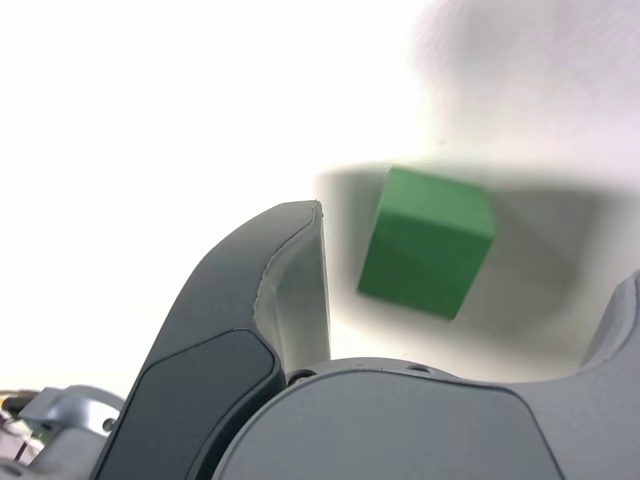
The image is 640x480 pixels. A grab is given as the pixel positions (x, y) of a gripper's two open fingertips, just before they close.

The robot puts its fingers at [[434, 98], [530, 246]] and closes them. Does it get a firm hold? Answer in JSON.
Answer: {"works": false, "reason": "slips"}

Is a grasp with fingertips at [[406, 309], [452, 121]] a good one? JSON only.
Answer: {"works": true}

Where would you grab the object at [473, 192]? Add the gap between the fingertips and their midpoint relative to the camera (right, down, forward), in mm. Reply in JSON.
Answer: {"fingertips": [[348, 215], [495, 252]], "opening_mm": 61, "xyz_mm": [43, -3, 161]}

